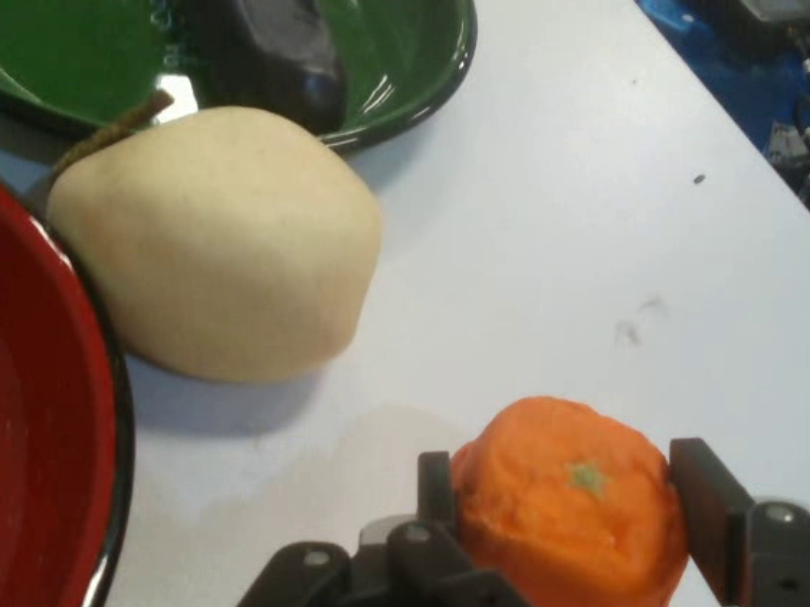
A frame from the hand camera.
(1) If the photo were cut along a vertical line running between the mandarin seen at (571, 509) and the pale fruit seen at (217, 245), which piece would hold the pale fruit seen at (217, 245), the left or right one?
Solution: left
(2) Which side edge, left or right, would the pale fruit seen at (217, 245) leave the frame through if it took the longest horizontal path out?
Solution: right
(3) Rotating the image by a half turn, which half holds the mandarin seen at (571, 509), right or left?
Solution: left
